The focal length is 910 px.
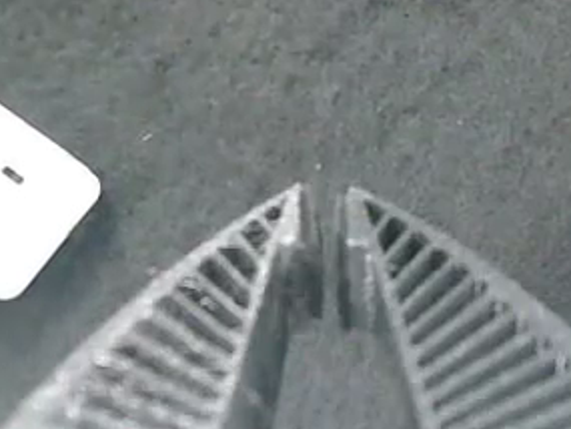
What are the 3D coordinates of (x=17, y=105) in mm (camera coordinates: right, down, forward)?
(-55, -23, 196)

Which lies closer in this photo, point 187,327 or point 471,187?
point 187,327

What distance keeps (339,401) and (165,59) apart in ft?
0.258

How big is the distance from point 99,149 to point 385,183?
59 millimetres

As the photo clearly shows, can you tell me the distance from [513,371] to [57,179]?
105 millimetres

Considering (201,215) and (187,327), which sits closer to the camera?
(187,327)

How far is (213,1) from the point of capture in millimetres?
196

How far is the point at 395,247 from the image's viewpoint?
4.68 inches

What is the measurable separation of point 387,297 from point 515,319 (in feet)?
0.054

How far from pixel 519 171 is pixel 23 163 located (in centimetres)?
9.5

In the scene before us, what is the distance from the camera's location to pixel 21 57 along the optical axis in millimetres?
198

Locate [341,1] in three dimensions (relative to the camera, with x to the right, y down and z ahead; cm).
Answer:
(1.2, -4.6, 19.3)

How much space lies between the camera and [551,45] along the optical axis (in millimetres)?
186

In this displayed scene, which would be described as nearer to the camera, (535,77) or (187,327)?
(187,327)

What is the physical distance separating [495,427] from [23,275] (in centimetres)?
10.7

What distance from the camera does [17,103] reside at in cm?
19.6

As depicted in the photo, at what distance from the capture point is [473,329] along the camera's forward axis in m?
0.103

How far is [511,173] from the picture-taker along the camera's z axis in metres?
0.181

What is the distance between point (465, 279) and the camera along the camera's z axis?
10.8 cm

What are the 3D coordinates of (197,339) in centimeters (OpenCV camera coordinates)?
(-0.9, 1.3, 10.3)

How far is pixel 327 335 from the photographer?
0.179 m
